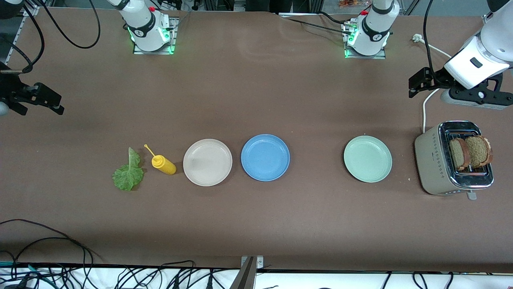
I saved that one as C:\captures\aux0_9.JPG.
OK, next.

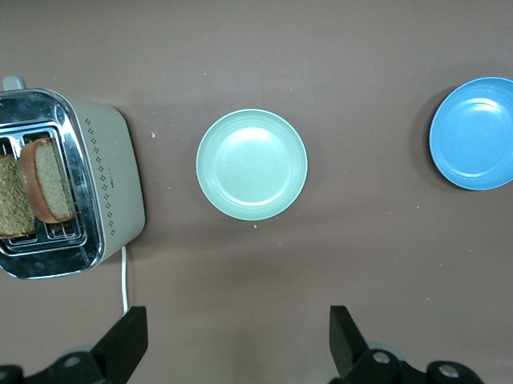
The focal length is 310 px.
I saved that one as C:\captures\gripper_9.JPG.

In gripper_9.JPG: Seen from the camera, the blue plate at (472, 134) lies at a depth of 56.3cm.
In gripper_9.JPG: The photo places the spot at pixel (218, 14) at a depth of 53.7cm.
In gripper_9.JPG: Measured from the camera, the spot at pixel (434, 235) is 60.0cm away.
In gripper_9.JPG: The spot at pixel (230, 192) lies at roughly 57.9cm from the camera.
